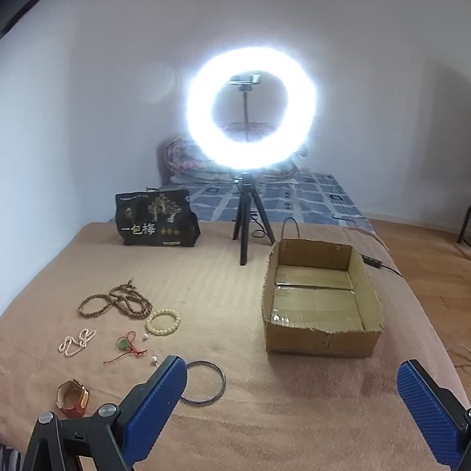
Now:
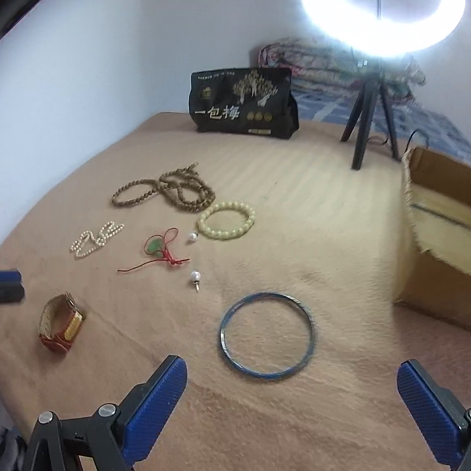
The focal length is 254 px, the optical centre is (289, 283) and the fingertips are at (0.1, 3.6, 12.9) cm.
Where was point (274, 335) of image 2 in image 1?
[203, 381]
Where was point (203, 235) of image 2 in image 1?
[151, 334]
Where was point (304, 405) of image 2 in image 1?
[226, 412]
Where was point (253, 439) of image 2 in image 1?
[205, 434]
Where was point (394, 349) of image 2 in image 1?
[270, 377]
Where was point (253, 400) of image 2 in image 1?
[200, 415]
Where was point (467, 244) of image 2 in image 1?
[323, 301]
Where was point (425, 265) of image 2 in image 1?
[271, 330]
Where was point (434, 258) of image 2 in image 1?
[272, 325]
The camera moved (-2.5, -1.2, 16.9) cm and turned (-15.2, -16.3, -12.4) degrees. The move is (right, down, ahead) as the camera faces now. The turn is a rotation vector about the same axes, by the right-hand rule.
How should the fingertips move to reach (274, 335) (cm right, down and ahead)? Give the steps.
Same point in image 1: (203, 381)
Lens distortion: too large to triangulate
Depth ≈ 18.2 cm
Right of the camera = (x - centre x) × depth / focal length = (274 - 289) × 18.2 / 254 = -1.1 cm
Down from the camera = (y - centre y) × depth / focal length = (335 - 283) × 18.2 / 254 = 3.7 cm
From the fingertips = (right, down, depth) - fingertips = (-1.1, 3.7, 18.2) - (0.1, 3.6, 12.9) = (-1.2, 0.1, 5.3) cm
If I closed now, would that point be between the fingertips? no
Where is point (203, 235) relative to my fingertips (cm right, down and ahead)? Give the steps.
Same point in image 1: (151, 334)
Lens distortion: too large to triangulate
Depth ≈ 24.6 cm
Right of the camera ≈ -8.8 cm
Down from the camera ≈ -4.9 cm
From the fingertips = (right, down, depth) - fingertips = (-8.8, -4.9, 24.6) - (0.1, 3.6, 12.9) = (-8.9, -8.5, 11.7) cm
If I closed now, would that point be between the fingertips? no
